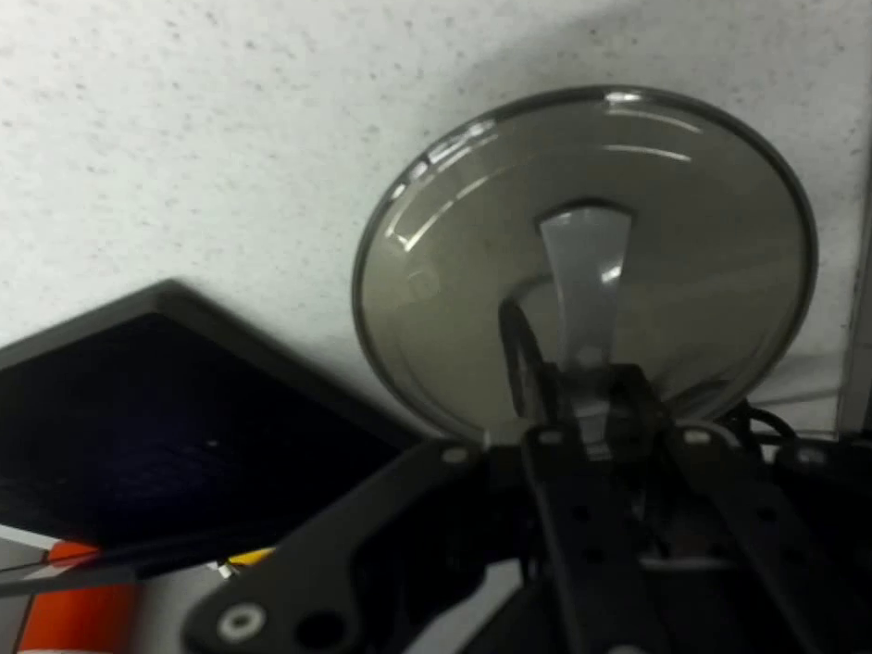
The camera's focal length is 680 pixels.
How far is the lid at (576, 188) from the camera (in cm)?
15.8
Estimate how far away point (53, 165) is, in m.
0.22
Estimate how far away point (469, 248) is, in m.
0.17
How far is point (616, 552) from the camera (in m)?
0.09
